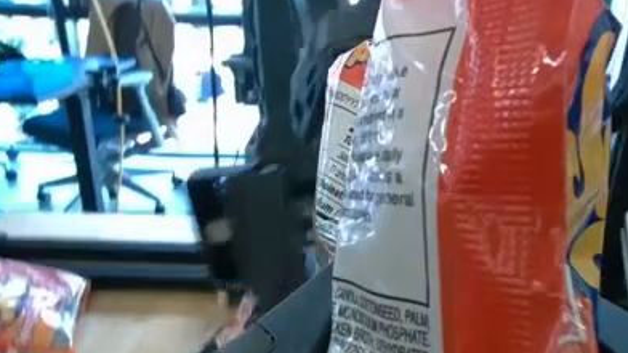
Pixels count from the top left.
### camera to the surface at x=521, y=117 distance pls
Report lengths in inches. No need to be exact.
Maybe 2 in.

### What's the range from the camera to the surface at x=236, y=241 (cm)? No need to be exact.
The surface at x=236, y=241 sits about 24 cm away.

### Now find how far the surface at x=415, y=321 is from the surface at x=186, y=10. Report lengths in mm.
Roughly 3415 mm.

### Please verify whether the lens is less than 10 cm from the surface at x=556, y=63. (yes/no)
Yes

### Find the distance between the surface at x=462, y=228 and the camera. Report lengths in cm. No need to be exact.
About 6 cm.

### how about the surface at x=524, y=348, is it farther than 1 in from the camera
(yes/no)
Yes

